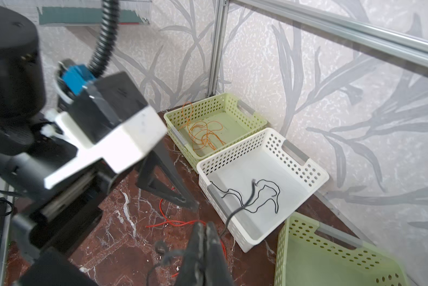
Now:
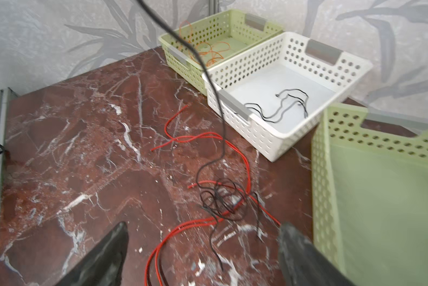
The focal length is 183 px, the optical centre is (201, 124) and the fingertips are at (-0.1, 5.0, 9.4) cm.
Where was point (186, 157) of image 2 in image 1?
[175, 238]
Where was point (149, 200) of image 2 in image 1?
[139, 280]
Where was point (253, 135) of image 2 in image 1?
[231, 229]
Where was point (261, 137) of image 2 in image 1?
[237, 235]
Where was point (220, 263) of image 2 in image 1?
out of view
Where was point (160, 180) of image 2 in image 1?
[151, 260]
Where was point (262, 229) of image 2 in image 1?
out of view
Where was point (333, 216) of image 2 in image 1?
out of view
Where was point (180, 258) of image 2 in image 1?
out of view
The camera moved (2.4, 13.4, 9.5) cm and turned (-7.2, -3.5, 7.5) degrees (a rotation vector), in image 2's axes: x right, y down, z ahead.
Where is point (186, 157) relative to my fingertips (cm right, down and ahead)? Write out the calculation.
Match in image 1: (175, 238)
Lens distortion: small, but non-square pixels can throw off triangulation
Estimated depth: about 35.5 cm
Right of the camera: about -2.8 cm
Down from the camera: about 5.9 cm
Offset = (right, down, depth) - fingertips = (-2.8, 5.9, 35.5) - (-0.1, 5.0, 9.4) = (-2.7, 0.9, 26.1) cm
Would closing now pinch that exact spot? no
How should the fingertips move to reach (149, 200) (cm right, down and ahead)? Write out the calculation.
Match in image 1: (139, 280)
Lens distortion: small, but non-square pixels can throw off triangulation
Estimated depth: about 30.6 cm
Right of the camera: about -8.7 cm
Down from the camera: about 11.8 cm
Offset = (right, down, depth) - fingertips = (-8.7, 11.8, 30.6) - (-0.1, 5.0, 9.4) = (-8.6, 6.8, 21.2) cm
Would closing now pinch that exact spot? no
